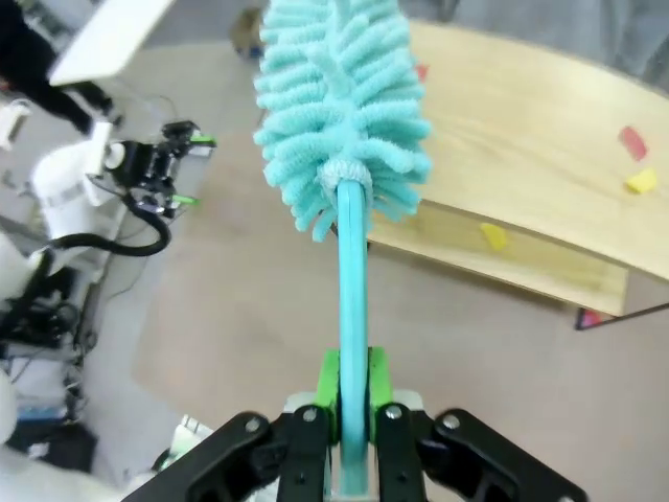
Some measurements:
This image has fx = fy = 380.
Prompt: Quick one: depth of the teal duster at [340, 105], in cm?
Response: 12.8 cm

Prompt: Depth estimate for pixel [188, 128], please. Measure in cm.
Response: 52.9 cm

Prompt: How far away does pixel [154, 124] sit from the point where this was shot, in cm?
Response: 206.5 cm

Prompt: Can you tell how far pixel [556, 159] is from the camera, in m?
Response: 0.270 m

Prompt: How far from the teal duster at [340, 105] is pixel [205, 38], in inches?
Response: 106.0 in

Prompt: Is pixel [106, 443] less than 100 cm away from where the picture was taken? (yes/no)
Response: no

